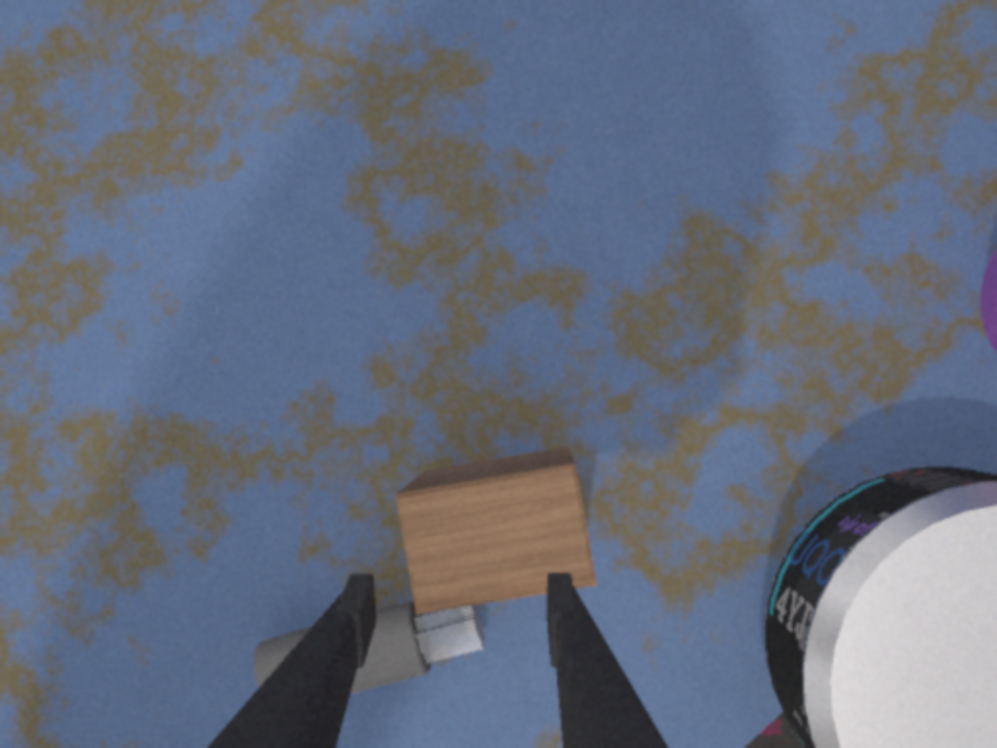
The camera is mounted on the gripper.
Query: In the left-right direction, how far is the can from the fingers? In millimeters, please.
Result: 88 mm right
Query: Which is closer, the block or the plug, to the gripper fingertips?
Result: the block
Query: how much further forward from fingertips to the can
In millimeters, please.
Result: about 6 mm
